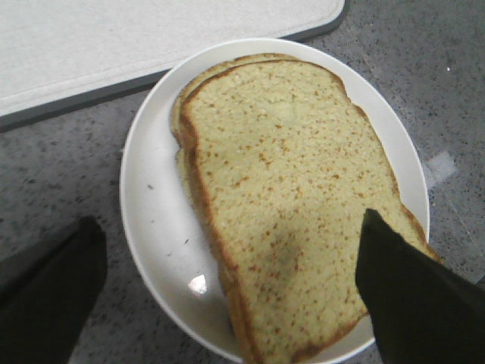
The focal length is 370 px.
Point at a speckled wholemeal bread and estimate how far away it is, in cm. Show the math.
Location: (288, 197)
Edge pixels: (220, 65), (351, 328)
Size in pixels = √((351 − 220)² + (328 − 65)²) = 294 px
Actual size ≈ 14.6 cm
Depth = focal length × actual size / size in pixels = 370 × 14.6 / 294 = 18.4 cm
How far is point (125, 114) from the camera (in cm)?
20.8
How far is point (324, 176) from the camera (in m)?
0.19
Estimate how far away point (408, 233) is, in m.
0.20
